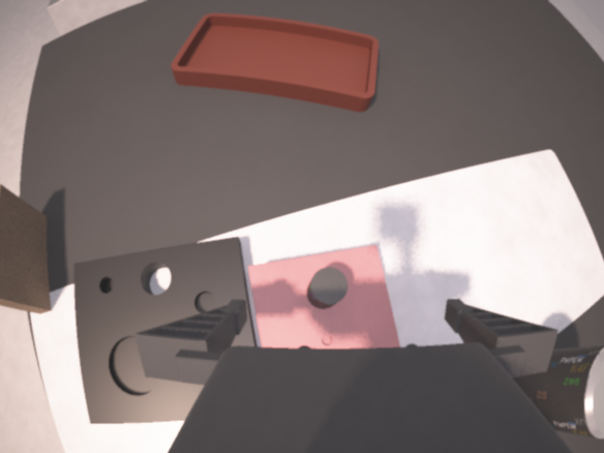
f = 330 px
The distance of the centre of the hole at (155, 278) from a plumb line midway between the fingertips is 0.13 m.
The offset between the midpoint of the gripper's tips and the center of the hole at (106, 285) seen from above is 0.18 m.
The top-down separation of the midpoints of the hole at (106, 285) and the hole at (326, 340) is 0.18 m.
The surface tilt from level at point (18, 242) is 90 degrees.
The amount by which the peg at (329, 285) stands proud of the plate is 0.03 m.
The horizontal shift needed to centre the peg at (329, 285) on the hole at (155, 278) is 0.13 m.
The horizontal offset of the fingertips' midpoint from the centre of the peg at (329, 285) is 0.02 m.
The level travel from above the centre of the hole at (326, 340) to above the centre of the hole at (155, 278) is 0.14 m.
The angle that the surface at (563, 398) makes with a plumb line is 0 degrees.
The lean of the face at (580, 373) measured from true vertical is 0 degrees.
